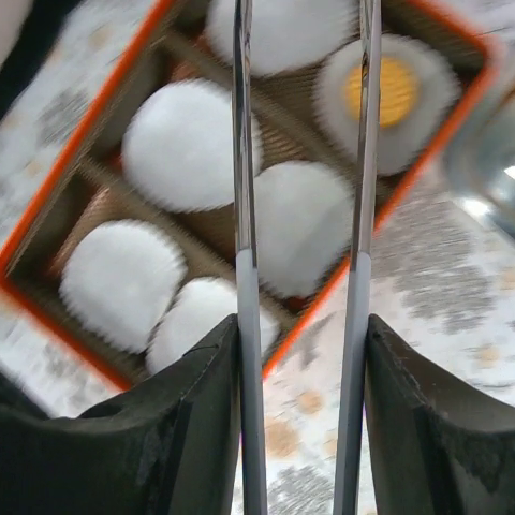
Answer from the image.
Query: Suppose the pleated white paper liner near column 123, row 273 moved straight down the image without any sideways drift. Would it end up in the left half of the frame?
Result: yes
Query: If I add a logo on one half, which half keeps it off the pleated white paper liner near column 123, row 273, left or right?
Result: right
